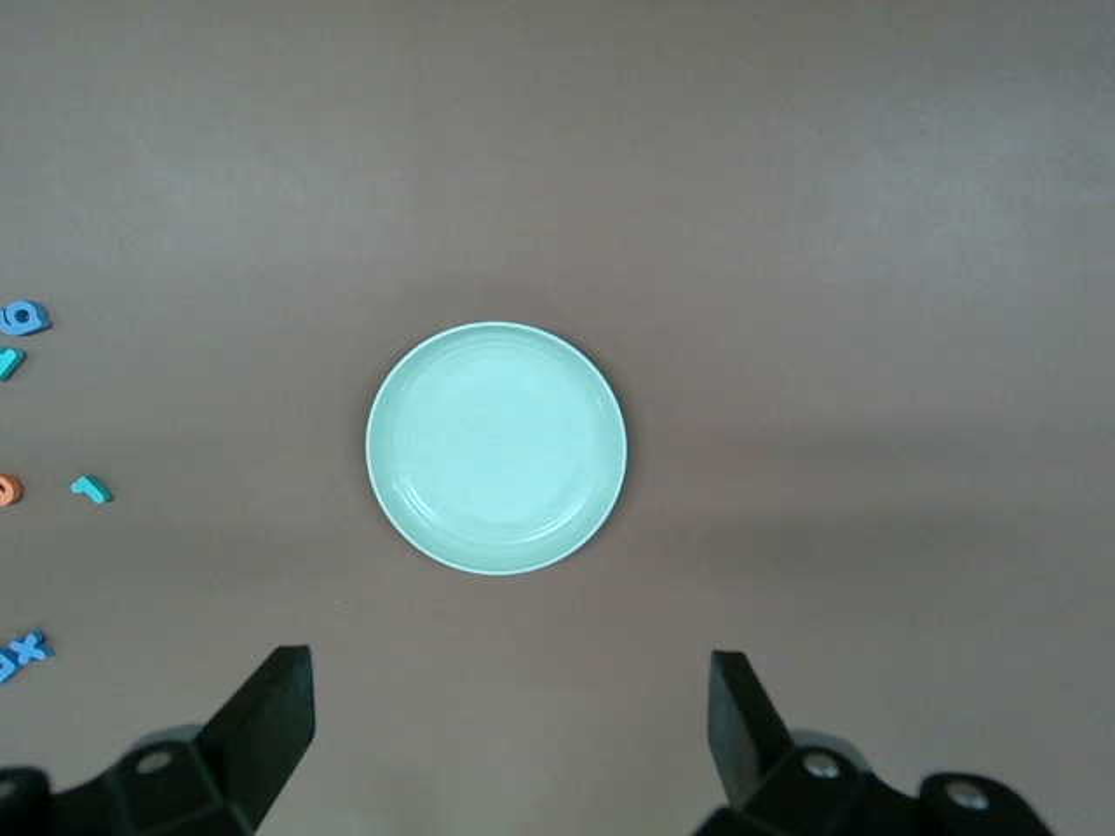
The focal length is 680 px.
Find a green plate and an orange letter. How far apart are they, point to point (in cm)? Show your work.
Green plate: at (497, 446), depth ≈ 53.3 cm
Orange letter: at (9, 493), depth ≈ 53.9 cm
Offset in the image plane ≈ 39.7 cm
Depth offset = 53.9 - 53.3 = 0.6 cm
Straight-line distance = √(offset in the image plane² + depth offset²) = √(39.7² + 0.6²) = 39.7 cm
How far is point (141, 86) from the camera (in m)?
0.49
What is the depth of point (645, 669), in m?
0.57
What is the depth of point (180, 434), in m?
0.54
